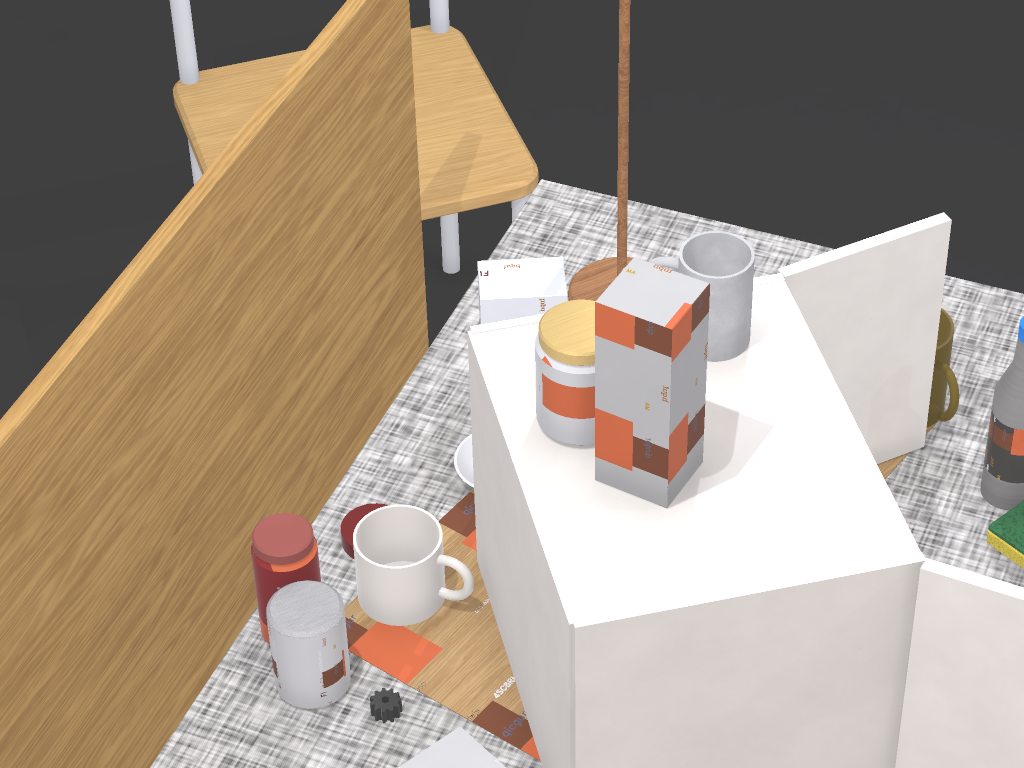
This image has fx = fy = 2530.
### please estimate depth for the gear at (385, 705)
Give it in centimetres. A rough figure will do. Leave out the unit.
243

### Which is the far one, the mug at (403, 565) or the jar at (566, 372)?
mug

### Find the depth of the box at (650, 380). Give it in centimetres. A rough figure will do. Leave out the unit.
211

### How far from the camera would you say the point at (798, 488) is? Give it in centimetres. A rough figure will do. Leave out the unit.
221

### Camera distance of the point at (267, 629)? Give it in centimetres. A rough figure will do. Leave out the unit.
249

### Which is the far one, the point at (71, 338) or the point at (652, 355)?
point at (71, 338)

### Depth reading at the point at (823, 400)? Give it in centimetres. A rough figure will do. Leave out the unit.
230

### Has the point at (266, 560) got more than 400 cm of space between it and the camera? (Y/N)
N

